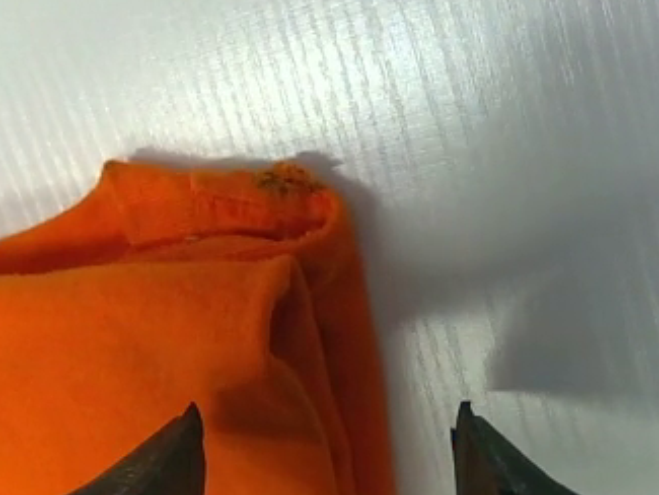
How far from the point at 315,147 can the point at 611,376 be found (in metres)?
0.07

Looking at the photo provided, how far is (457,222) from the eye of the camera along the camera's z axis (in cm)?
14.9

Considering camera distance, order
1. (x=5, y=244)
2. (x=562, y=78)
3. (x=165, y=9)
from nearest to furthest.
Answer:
(x=562, y=78), (x=165, y=9), (x=5, y=244)

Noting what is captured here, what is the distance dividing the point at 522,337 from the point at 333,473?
45 millimetres

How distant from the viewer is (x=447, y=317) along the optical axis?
0.16m

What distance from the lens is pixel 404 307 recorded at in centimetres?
15.9

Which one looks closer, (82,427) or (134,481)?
(134,481)

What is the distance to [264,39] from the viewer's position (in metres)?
0.15

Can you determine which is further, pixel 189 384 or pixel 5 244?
pixel 5 244

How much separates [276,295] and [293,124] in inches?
1.43

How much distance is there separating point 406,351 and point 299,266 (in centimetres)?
3.2

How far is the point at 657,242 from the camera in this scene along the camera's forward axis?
13.6 cm

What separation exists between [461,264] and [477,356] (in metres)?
0.02

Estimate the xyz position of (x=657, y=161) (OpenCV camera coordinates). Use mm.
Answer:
(54, -14, 132)

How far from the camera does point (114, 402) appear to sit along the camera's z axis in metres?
0.16

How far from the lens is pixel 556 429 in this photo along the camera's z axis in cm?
15.4

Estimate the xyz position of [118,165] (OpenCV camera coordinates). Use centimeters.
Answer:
(-4.3, -1.7, 16.8)

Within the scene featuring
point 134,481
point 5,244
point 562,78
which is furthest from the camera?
point 5,244

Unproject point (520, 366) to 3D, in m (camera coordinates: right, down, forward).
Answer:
(0.037, 0.023, 0.153)

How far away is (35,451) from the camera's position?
0.576ft

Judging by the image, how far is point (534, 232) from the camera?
0.14m

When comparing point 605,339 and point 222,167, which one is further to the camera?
point 222,167

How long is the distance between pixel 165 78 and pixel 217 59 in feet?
0.04
